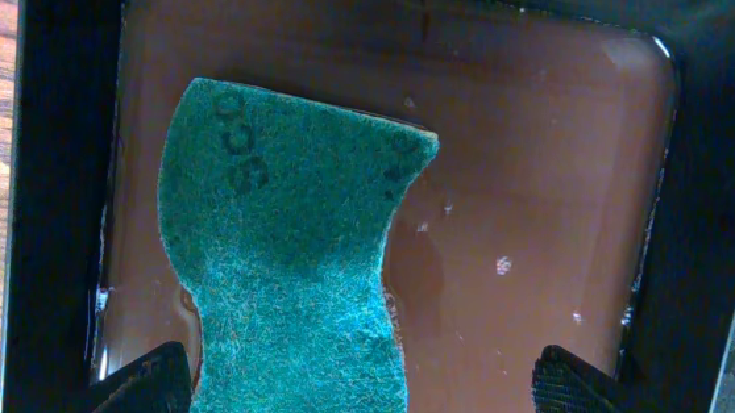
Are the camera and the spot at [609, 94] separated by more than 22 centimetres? No.
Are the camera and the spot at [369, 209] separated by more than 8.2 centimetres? Yes.
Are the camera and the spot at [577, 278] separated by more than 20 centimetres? No.
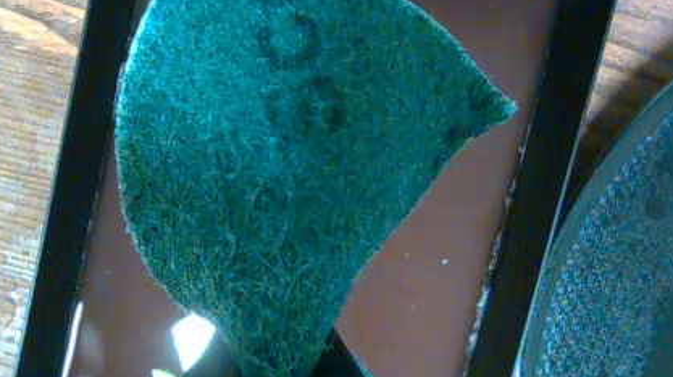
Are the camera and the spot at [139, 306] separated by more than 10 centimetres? Yes.
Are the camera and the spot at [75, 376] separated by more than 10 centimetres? Yes.
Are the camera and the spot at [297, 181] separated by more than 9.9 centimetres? No.
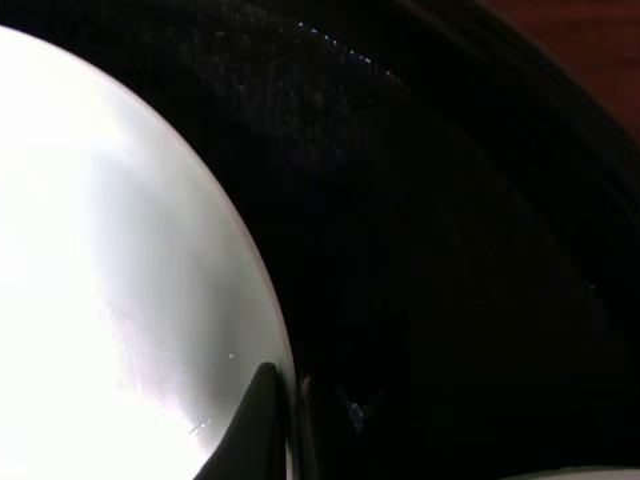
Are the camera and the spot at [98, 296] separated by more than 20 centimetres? No.
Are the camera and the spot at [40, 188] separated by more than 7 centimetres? Yes.
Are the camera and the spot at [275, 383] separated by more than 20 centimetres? No.
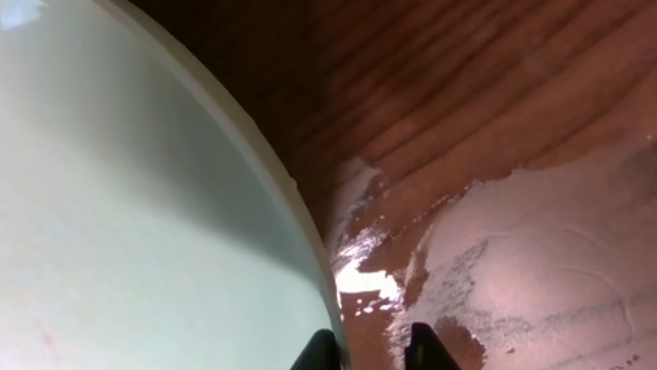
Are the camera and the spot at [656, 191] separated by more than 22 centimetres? No.
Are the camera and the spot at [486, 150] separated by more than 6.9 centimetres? Yes.
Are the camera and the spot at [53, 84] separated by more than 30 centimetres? No.
